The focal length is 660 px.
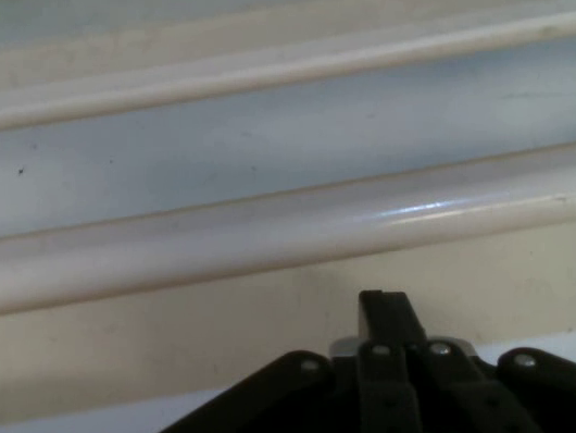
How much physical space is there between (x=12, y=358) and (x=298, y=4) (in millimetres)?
210

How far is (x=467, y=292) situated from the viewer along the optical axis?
0.257 meters

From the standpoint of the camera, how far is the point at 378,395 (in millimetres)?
113

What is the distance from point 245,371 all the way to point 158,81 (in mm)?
135

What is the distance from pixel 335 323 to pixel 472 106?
121 millimetres

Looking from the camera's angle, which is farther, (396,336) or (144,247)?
(144,247)

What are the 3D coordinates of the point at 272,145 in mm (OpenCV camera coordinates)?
(-7, -32, 296)

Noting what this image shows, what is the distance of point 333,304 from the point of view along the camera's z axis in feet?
0.844

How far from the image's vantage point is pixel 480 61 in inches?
12.26

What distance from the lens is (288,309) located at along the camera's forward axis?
0.257 metres

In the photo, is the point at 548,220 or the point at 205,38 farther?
the point at 205,38

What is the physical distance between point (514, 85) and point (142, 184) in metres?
0.174

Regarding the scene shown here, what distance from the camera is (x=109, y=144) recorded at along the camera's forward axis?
300 mm

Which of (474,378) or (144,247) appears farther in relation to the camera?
(144,247)

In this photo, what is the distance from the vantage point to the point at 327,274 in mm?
264

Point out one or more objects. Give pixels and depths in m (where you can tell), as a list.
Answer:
- handle bar (243, 234): 0.172 m
- door glass (243, 139)

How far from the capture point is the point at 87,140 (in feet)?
0.989

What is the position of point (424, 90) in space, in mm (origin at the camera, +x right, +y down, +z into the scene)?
(63, -58, 305)
